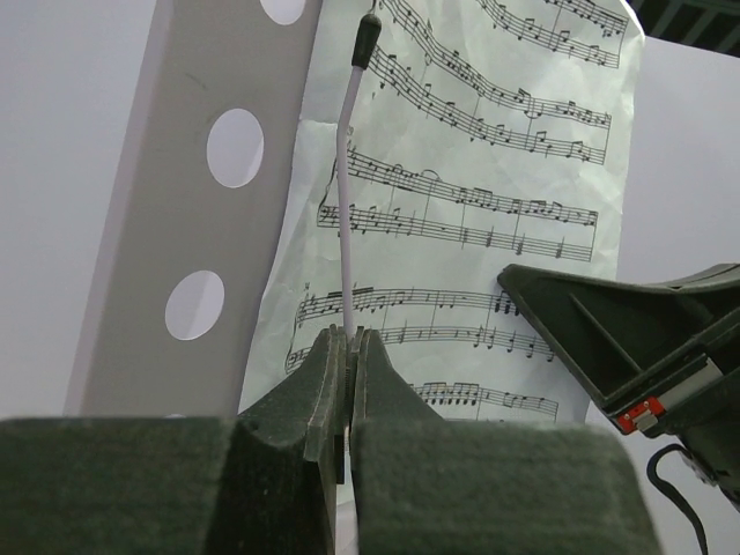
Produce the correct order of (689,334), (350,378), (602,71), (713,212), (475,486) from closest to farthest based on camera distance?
(475,486) < (350,378) < (689,334) < (602,71) < (713,212)

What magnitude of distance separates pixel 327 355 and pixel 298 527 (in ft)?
0.18

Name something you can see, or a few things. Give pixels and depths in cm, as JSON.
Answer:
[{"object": "page", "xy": [486, 221], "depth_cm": 22.7}]

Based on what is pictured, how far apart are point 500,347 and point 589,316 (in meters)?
0.05

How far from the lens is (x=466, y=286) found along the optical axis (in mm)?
230

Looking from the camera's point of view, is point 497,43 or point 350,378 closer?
point 350,378

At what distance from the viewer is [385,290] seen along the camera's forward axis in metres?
0.21

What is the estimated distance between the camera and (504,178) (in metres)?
0.23

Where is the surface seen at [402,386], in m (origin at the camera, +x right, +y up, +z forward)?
(0.006, -0.022, 0.095)

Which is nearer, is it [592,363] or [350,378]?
[350,378]

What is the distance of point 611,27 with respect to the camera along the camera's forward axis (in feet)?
0.74

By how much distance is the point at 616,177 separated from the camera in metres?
0.24

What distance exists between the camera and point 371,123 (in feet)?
0.61

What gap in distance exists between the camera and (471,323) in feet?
0.77

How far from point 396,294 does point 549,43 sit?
5.78 inches

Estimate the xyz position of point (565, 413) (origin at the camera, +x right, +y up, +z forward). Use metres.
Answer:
(0.102, -0.069, 0.240)

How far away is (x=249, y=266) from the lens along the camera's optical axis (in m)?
0.18
